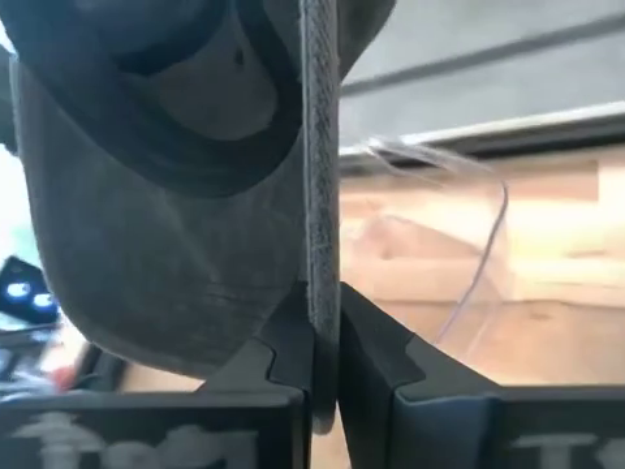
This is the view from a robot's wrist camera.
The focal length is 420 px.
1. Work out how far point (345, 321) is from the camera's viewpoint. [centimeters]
8.4
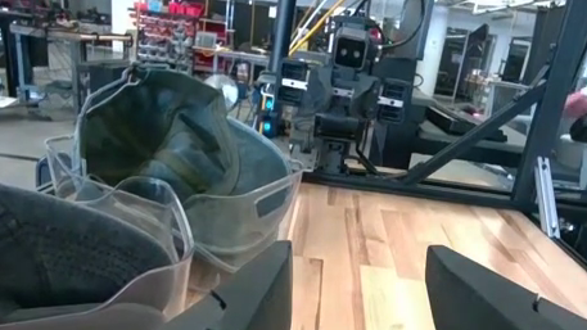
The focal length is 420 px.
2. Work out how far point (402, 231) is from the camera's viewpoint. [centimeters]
63.9
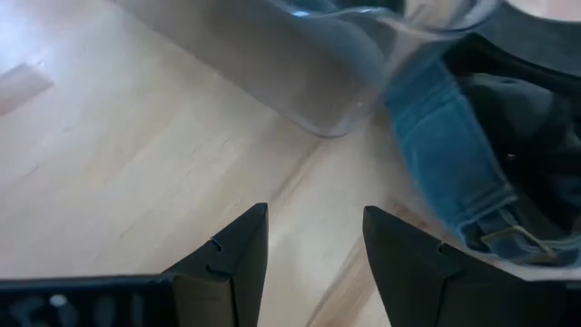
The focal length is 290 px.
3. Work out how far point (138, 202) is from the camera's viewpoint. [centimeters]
17.2
